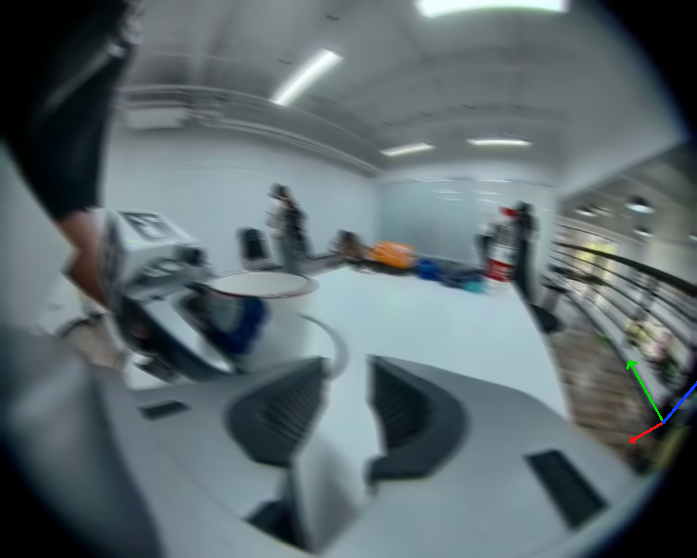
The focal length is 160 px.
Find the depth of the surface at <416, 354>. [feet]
0.7 feet
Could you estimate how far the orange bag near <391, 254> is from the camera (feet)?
1.8 feet
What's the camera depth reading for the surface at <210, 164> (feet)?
7.0 feet
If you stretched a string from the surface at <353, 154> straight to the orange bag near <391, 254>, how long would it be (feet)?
16.0 feet
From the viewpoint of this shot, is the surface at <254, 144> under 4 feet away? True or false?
False
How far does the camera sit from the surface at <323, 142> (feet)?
11.0 feet
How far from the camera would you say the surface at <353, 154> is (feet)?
13.3 feet
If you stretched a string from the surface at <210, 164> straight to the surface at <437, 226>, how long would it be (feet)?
18.4 feet
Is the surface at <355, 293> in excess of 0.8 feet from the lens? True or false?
True
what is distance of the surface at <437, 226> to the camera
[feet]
14.2 feet
